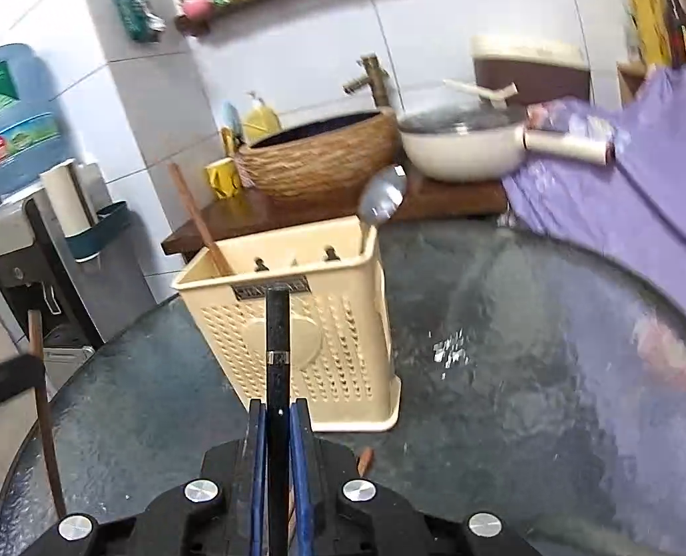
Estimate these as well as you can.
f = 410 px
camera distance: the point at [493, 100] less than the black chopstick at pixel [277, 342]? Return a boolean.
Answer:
False
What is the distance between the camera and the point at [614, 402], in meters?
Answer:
0.275 meters
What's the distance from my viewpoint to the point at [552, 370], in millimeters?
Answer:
327 millimeters
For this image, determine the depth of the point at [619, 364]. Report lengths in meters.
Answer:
0.307 meters
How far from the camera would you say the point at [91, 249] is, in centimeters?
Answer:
80.4 centimeters
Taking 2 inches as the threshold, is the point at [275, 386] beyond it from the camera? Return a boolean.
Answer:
True
